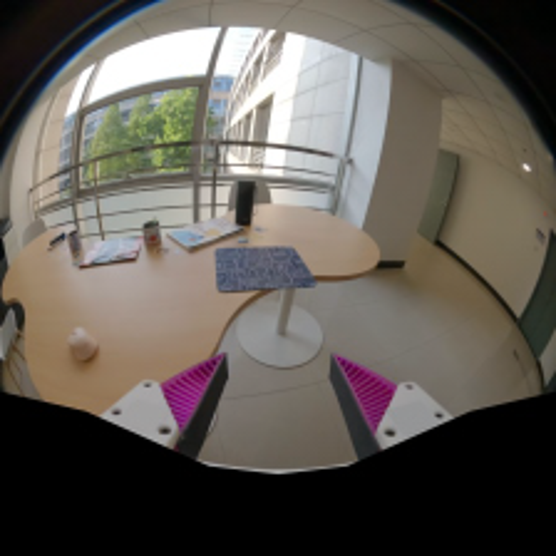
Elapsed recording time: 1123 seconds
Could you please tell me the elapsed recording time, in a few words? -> 1123 seconds
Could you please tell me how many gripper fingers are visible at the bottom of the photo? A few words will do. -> Two gripper fingers
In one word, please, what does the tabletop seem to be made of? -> Wood
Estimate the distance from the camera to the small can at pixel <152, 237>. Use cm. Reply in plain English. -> The distance between the camera and the small can at pixel <152, 237> comes out to 71 centimeters.
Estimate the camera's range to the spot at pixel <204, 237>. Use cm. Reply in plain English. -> Looking through the camera, the spot at pixel <204, 237> is about 82 centimeters away.
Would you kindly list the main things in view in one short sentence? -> There is a curved table with a dark patterned mat, booklets, cup-like containers, a black upright object and a small pale object, beside a large window with a railing.
